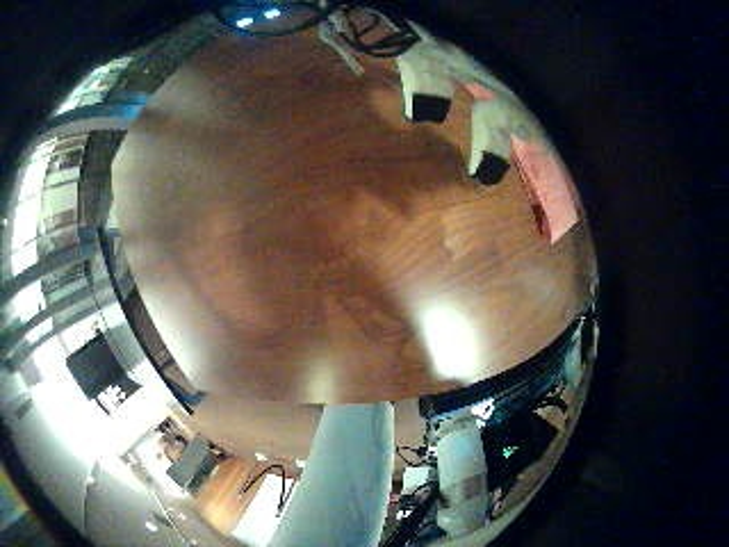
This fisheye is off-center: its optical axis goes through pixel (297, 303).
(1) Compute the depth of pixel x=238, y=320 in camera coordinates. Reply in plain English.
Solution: Somewhere near 19 centimeters.
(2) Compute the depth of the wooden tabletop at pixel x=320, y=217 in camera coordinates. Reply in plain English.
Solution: Somewhere near 12 centimeters.
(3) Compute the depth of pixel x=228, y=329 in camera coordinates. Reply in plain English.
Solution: Somewhere near 20 centimeters.
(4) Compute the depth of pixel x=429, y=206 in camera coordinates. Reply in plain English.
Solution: Somewhere near 9 centimeters.
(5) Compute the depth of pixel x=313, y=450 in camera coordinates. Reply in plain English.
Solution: Somewhere near 79 centimeters.
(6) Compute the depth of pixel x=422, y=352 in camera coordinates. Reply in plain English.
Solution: Somewhere near 13 centimeters.
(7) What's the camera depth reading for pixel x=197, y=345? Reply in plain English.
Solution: Approximately 25 centimeters.
